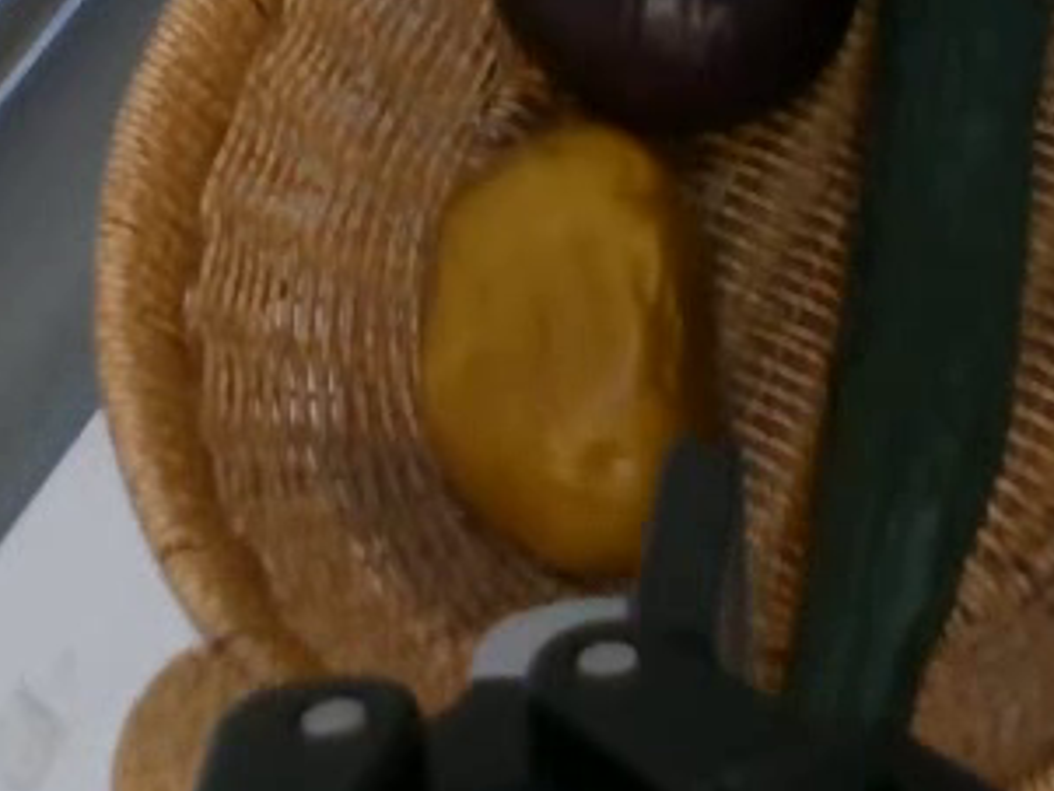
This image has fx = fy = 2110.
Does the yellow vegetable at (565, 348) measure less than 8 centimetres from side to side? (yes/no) yes
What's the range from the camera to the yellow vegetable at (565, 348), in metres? The yellow vegetable at (565, 348) sits about 0.42 metres away.
